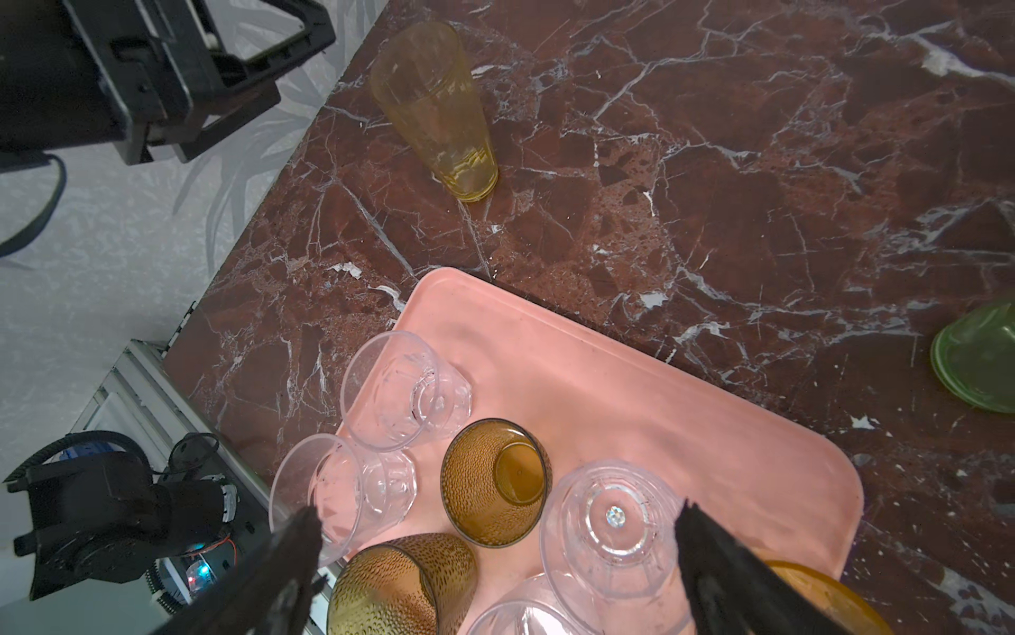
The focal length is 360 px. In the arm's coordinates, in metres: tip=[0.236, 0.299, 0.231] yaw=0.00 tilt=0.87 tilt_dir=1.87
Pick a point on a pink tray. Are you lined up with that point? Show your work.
Pink tray: pixel (600, 400)
Where the gripper would land if lowered vertically: (580, 481)
Error right in the picture ≈ 0.022 m
Error up in the picture ≈ 0.059 m
Picture right, in the arm's axes = (cos(yaw), sin(yaw)) = (cos(0.00), sin(0.00)) = (1.000, 0.000)
Picture up, in the arm's axes = (-sin(yaw), cos(yaw)) = (0.000, 1.000)
Move = error right * picture right + error up * picture up = 0.022 * (1.000, 0.000) + 0.059 * (0.000, 1.000) = (0.022, 0.059) m
Goal = tip + move = (0.236, 0.299) + (0.022, 0.059) = (0.258, 0.358) m
Length of the move = sqrt(0.022^2 + 0.059^2) = 0.063 m
Lined up (within 0.02 m)? 0.063 >= 0.02, so no
